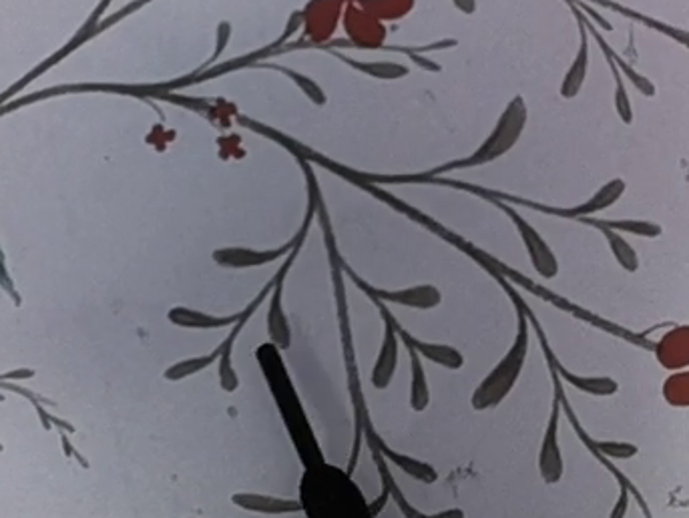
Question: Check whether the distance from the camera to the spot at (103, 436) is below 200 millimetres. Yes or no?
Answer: yes

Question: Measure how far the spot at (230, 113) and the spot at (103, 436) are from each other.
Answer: 53 millimetres

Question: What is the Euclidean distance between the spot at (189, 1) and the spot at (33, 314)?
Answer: 54 millimetres

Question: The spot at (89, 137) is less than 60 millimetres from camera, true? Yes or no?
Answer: no

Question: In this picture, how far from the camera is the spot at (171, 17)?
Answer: 94 millimetres

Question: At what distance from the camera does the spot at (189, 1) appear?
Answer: 94 millimetres

